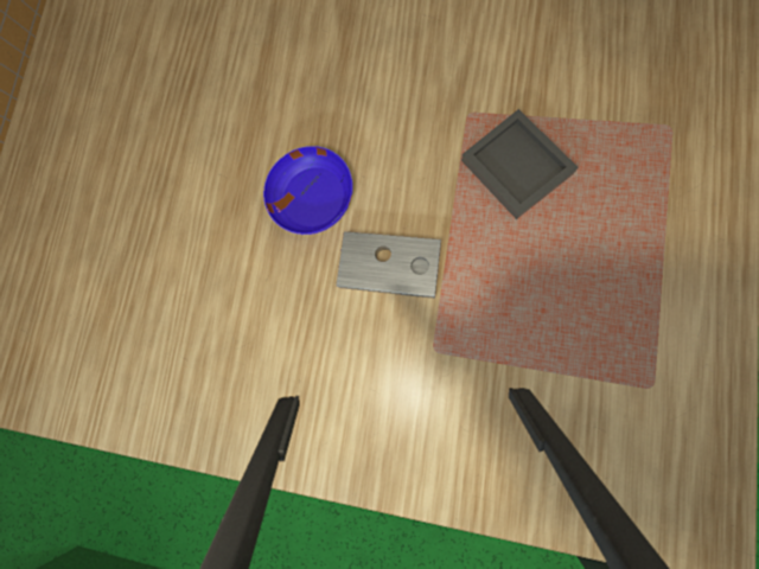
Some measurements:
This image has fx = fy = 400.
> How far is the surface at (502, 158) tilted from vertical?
~90°.
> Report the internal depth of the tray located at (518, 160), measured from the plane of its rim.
~8 mm.
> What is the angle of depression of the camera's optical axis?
~77°.
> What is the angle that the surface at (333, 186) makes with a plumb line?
~90°.
